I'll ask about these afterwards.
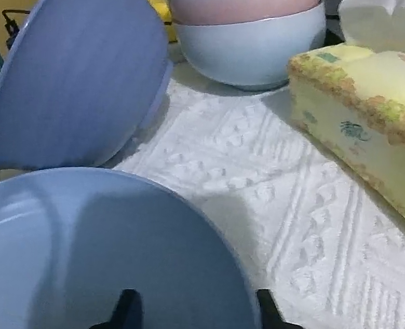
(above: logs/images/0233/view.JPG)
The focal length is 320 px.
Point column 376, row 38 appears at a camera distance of 142 millimetres.
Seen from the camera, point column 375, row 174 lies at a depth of 139 millimetres.
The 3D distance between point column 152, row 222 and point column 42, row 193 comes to 73 millimetres.
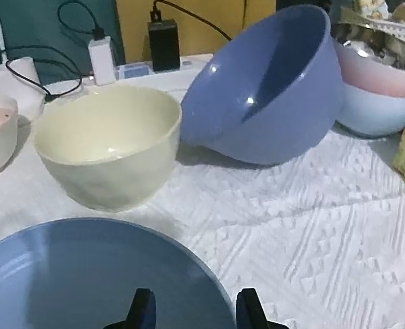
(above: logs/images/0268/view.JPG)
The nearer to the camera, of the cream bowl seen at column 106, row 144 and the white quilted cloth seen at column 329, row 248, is the white quilted cloth.
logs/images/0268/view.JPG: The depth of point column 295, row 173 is 283 millimetres.
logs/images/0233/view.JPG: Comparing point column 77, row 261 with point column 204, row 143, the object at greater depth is point column 204, row 143.
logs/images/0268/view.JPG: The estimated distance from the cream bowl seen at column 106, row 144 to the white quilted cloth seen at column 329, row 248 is 219 millimetres.
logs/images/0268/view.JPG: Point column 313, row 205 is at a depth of 250 millimetres.
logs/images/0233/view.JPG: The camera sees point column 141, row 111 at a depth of 177 millimetres.
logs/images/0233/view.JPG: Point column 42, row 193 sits 165 millimetres from the camera.
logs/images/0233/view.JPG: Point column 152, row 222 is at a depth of 141 millimetres.
